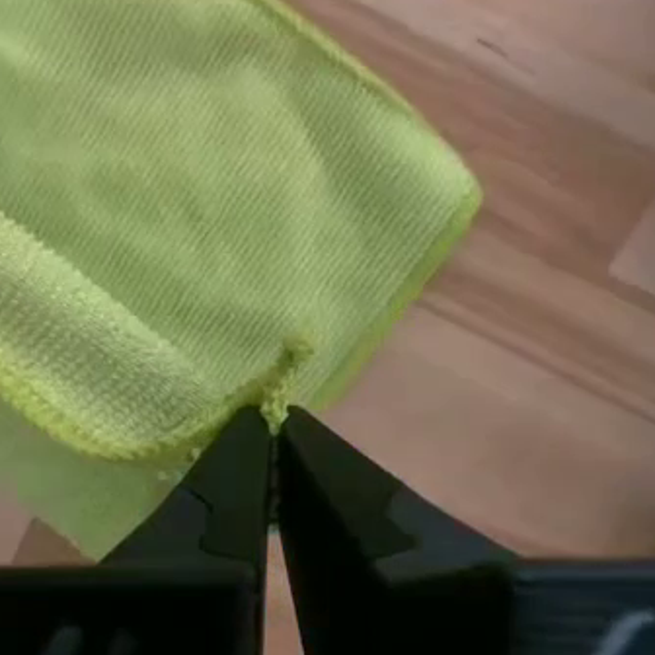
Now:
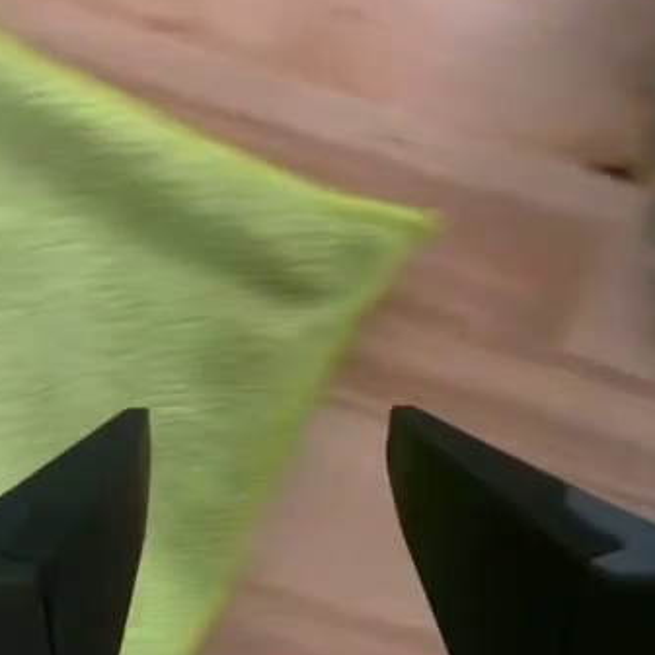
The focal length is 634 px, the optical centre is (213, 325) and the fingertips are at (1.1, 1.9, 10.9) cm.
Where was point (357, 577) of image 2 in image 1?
[413, 457]
